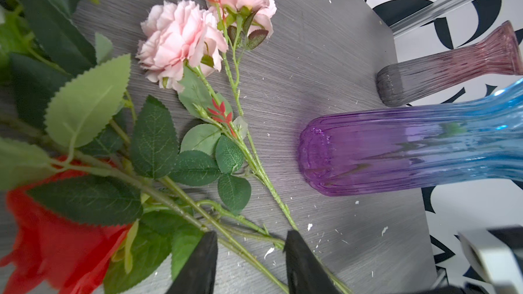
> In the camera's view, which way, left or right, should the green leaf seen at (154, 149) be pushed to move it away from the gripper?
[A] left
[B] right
A
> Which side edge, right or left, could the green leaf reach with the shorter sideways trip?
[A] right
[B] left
B
